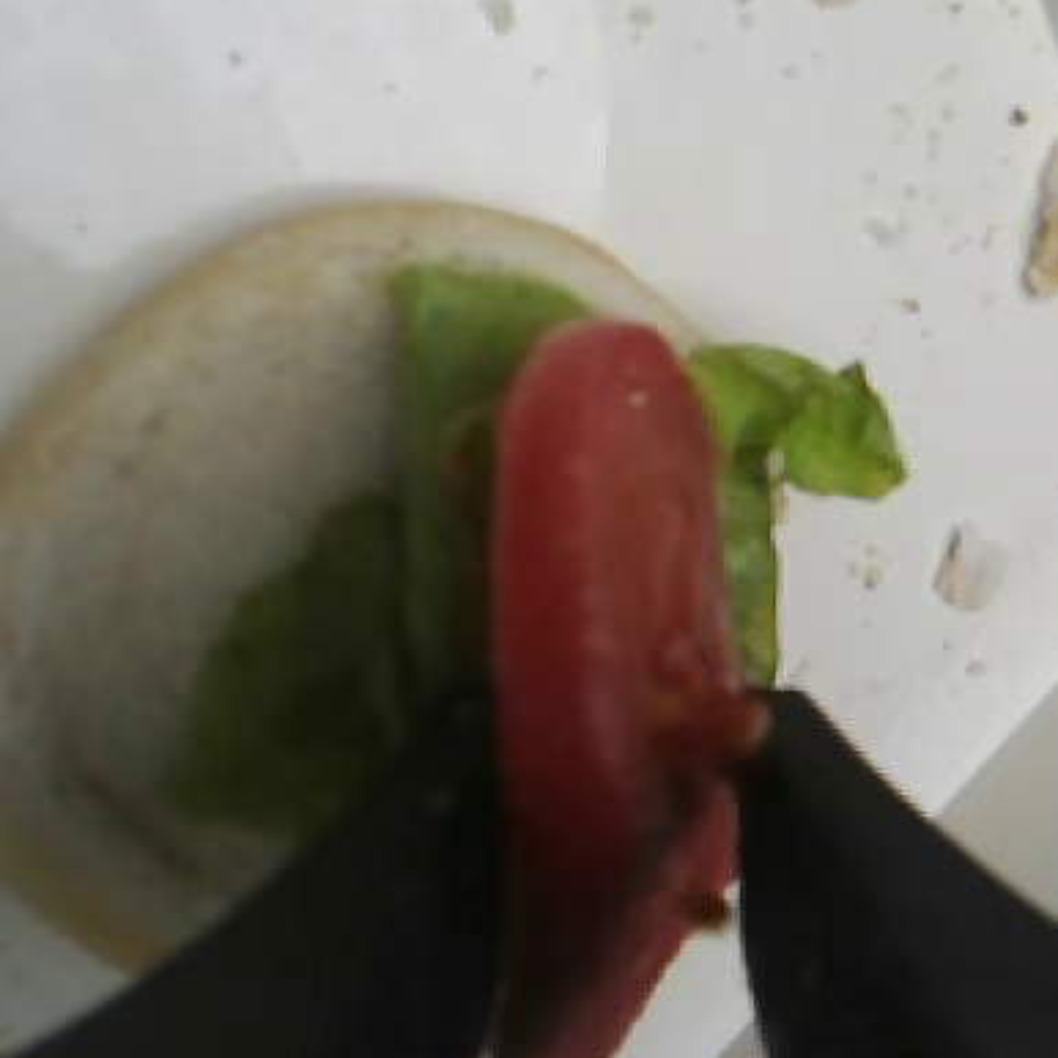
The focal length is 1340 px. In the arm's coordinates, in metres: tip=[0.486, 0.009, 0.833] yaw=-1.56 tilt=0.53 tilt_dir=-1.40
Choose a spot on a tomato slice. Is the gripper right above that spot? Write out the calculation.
Tomato slice: pixel (609, 678)
Going straight down, the gripper lands at: (440, 627)
Gap right in the image ~ -0.011 m (measured in the arm's xy plane; from this camera angle, the point appears right of the landing spot)
Gap up in the image ~ 0.019 m (measured in the arm's xy plane; from this camera angle, the point appears below the landing spot)
Image right, in the arm's axes = (cos(yaw), sin(yaw)) = (cos(-1.56), sin(-1.56)) = (0.011, -1.000)
Image up, in the arm's axes = (-sin(yaw), cos(yaw)) = (1.000, 0.011)
Move = gap right * image right + gap up * image up = -0.011 * (0.011, -1.000) + 0.019 * (1.000, 0.011) = (0.019, 0.011) m
Target = tip + move = (0.486, 0.009) + (0.019, 0.011) = (0.505, 0.020) m
Length of the move = sqrt(0.019**2 + 0.011**2) = 0.022 m
Lined up (within 0.02 m)? 0.022 >= 0.02, so no
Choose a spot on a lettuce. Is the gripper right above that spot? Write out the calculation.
Lettuce: pixel (354, 678)
Going straight down, the gripper lands at: (440, 627)
Gap right in the image ~ -0.016 m
Gap up in the image ~ 0.004 m
Image right, in the arm's axes = (cos(yaw), sin(yaw)) = (cos(-1.56), sin(-1.56)) = (0.011, -1.000)
Image up, in the arm's axes = (-sin(yaw), cos(yaw)) = (1.000, 0.011)
Move = gap right * image right + gap up * image up = -0.016 * (0.011, -1.000) + 0.004 * (1.000, 0.011) = (0.004, 0.016) m
Target = tip + move = (0.486, 0.009) + (0.004, 0.016) = (0.490, 0.025) m
Length of the move = sqrt(0.004**2 + 0.016**2) = 0.016 m
Lined up (within 0.02 m)? 0.016 < 0.02, so yes
